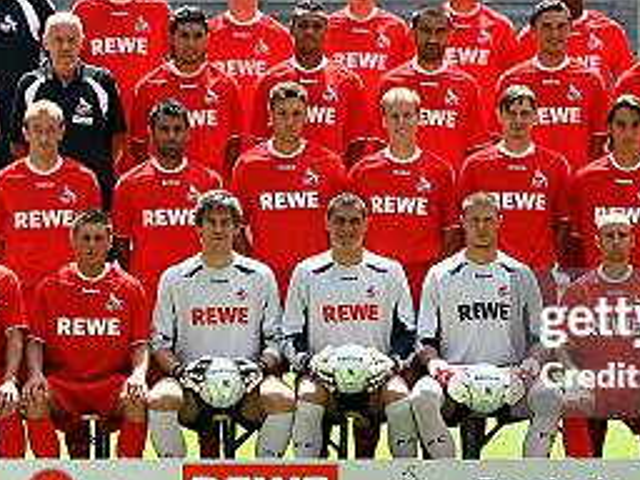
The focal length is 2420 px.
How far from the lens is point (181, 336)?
10.9 m

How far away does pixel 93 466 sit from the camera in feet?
33.9

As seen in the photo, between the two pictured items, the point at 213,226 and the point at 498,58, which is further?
the point at 498,58

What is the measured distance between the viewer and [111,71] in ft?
42.6

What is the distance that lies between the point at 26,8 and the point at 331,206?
2584 millimetres

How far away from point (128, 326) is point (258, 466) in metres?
1.04

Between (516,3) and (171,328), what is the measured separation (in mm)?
22287

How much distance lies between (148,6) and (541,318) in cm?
341

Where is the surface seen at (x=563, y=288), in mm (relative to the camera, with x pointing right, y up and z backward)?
(1101, -220, -10917)

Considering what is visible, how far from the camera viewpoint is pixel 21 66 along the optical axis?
498 inches

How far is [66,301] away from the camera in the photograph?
431 inches

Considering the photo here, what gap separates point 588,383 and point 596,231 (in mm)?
877

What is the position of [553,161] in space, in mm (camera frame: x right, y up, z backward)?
(1117, 376, -11535)

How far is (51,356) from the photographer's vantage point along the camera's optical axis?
433 inches

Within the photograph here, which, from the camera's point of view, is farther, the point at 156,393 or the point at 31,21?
the point at 31,21

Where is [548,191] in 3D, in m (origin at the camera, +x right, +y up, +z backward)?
(1.09, 0.23, -11.52)

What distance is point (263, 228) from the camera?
1164cm

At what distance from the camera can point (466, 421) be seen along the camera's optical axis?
10.8 m

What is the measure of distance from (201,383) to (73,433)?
31.6 inches

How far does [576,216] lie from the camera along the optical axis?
1149 centimetres
